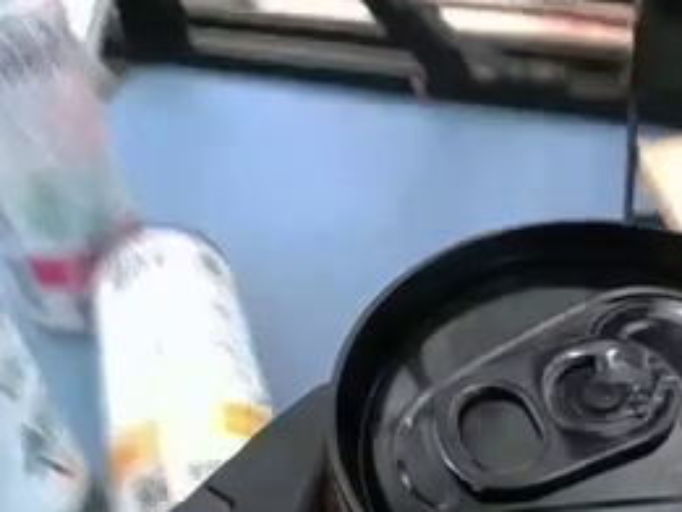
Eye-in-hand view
> What depth does the camera see the surface at column 607, row 481 at? (in millimetres)
~74 mm
> What depth does the camera see the surface at column 9, row 403 at? (in millimetres)
~238 mm
> What depth does the camera see the surface at column 570, row 322 at? (in millimetres)
~90 mm
> What depth does the camera see the surface at column 252, row 416 at? (in millimetres)
~290 mm
> What depth does the camera see the surface at column 43, row 369 at? (in millimetres)
~397 mm
